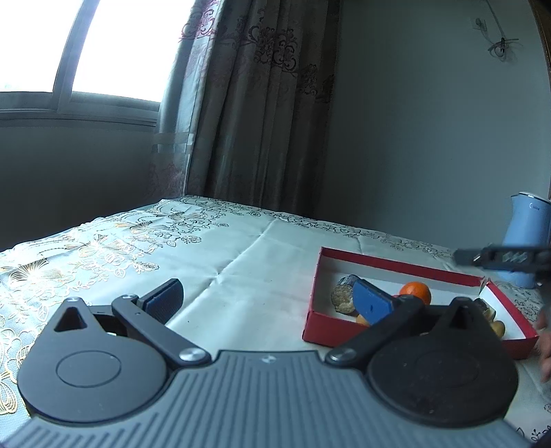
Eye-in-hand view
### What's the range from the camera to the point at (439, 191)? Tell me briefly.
Depth: 1028 mm.

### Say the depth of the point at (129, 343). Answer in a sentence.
It's roughly 60 mm from the lens.

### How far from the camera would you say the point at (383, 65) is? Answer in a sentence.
Its depth is about 1104 mm.

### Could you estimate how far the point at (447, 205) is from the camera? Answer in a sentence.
Its depth is about 1012 mm.

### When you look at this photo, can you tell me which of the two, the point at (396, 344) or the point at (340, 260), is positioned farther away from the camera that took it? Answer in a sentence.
The farther one is the point at (340, 260).

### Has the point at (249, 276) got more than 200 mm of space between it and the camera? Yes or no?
Yes

